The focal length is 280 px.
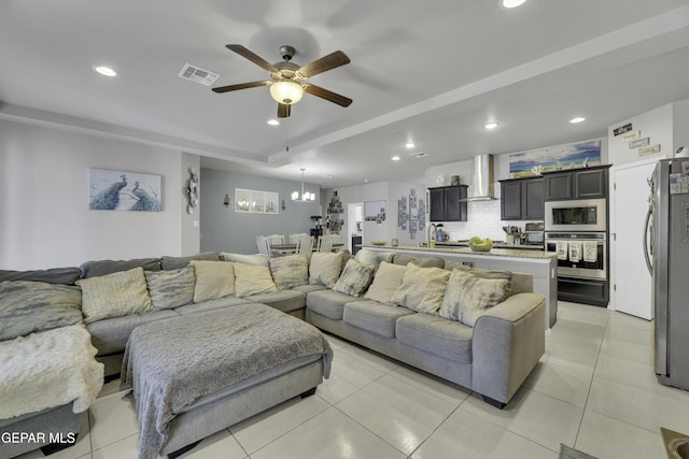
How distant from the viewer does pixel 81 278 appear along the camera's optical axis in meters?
2.63

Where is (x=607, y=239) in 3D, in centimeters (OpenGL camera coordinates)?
(404, -15, -429)

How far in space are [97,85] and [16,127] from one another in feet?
6.44

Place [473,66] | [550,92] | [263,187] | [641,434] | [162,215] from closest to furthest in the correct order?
[641,434] < [473,66] < [550,92] < [162,215] < [263,187]

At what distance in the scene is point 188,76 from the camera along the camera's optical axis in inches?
111

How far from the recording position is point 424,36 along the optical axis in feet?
7.22

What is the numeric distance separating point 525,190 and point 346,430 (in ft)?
17.1

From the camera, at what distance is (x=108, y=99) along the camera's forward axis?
3355 mm

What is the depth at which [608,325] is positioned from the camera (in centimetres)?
357

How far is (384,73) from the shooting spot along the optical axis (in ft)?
8.97

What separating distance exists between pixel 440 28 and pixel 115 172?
5073 millimetres

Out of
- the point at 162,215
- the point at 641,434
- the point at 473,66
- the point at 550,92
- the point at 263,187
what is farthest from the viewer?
the point at 263,187

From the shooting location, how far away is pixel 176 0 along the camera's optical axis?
1876 millimetres

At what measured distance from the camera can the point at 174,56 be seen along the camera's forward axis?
2502mm

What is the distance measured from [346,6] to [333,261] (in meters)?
2.66

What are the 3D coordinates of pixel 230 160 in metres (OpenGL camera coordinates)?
(-2.39, 1.45, -5.90)

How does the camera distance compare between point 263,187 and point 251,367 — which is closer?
point 251,367

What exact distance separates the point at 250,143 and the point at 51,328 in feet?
12.6

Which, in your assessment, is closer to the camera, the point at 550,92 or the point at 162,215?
the point at 550,92

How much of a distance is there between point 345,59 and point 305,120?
210 centimetres

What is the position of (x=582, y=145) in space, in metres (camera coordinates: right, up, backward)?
(4.05, 1.43, -4.75)

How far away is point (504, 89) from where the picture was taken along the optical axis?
107 inches

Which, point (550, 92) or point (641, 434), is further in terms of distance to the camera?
point (550, 92)
